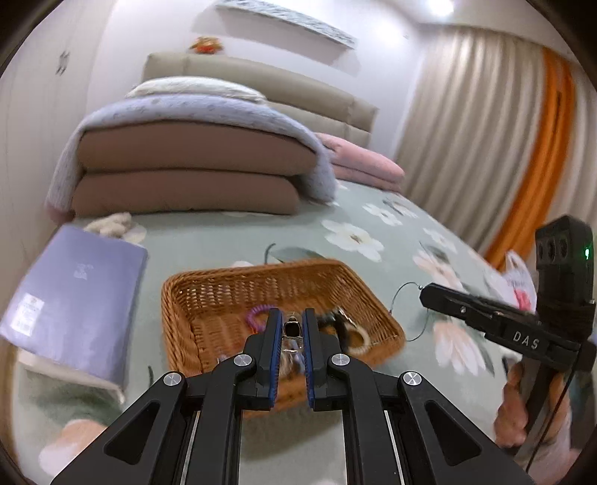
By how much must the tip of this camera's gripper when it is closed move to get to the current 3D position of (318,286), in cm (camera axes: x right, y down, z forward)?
(4.2, 1.8, 25.6)

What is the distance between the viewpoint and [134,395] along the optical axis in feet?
0.578

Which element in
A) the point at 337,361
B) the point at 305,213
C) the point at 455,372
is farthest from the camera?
the point at 305,213

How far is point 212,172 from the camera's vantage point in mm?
507

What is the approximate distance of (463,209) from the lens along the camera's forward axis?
1.495 meters

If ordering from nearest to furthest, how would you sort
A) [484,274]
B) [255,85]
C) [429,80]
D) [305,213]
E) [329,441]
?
[329,441] < [305,213] < [484,274] < [255,85] < [429,80]

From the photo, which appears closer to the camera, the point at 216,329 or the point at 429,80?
the point at 216,329

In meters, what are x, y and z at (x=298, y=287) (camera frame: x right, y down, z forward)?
(0.008, 0.052, 0.366)

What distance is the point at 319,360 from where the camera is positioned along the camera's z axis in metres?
0.078

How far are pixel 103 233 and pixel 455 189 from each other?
217.5 cm

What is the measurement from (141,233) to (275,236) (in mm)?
308

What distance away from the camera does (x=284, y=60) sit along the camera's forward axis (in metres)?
1.339

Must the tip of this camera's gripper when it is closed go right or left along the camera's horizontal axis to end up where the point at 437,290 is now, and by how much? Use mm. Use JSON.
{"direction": "right", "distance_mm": 112}

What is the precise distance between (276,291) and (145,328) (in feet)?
0.662

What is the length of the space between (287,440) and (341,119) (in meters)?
2.016

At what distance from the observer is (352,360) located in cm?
7.7

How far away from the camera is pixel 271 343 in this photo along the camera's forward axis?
8.9 centimetres

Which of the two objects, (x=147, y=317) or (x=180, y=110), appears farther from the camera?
(x=180, y=110)

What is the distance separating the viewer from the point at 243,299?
0.321 m

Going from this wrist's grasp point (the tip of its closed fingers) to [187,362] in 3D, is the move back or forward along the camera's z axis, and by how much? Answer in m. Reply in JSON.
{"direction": "forward", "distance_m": 0.069}

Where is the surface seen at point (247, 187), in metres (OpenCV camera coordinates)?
(-0.118, -0.174, 0.561)

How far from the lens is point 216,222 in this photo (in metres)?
0.525

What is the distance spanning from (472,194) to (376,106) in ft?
3.772

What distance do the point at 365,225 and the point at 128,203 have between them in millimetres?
721

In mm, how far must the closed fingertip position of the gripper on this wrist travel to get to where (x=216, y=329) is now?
190

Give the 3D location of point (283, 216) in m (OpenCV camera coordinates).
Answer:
(-0.030, -0.111, 0.648)
